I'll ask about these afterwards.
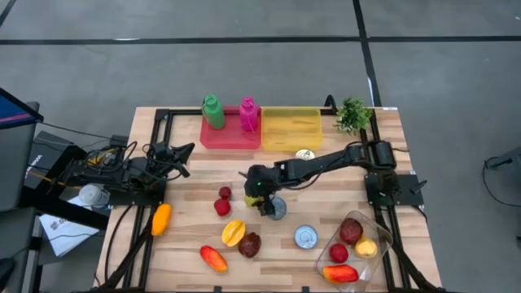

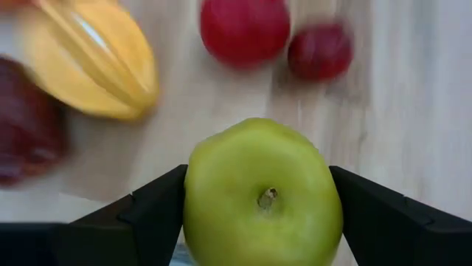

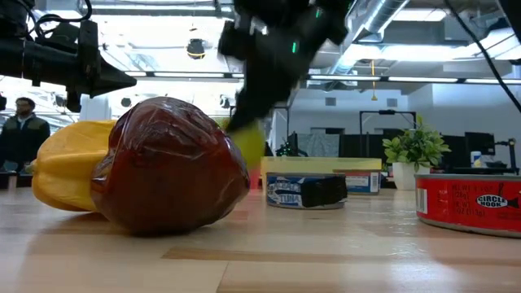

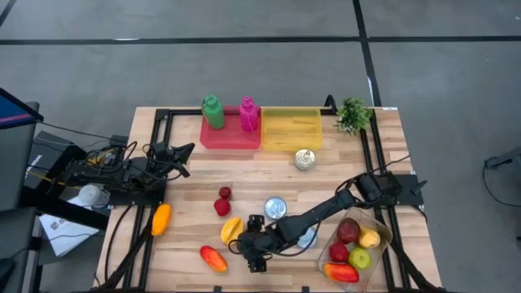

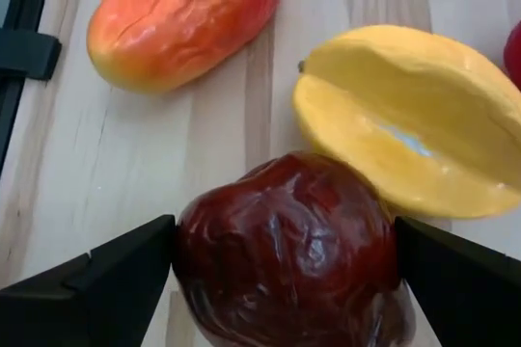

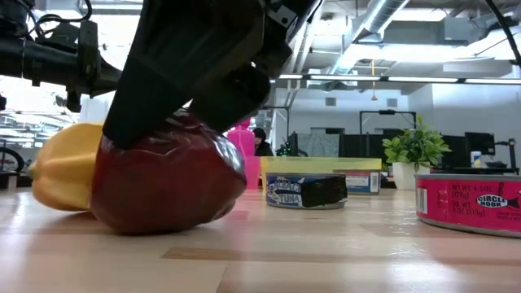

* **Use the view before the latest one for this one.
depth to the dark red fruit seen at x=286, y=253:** 81 mm
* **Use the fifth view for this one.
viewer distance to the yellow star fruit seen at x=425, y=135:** 108 mm
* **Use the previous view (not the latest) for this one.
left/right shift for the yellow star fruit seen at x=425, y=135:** 48 mm to the right
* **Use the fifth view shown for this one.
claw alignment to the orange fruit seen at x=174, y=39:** 45 mm to the left, 63 mm up
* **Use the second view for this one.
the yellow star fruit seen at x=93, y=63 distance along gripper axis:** 64 mm
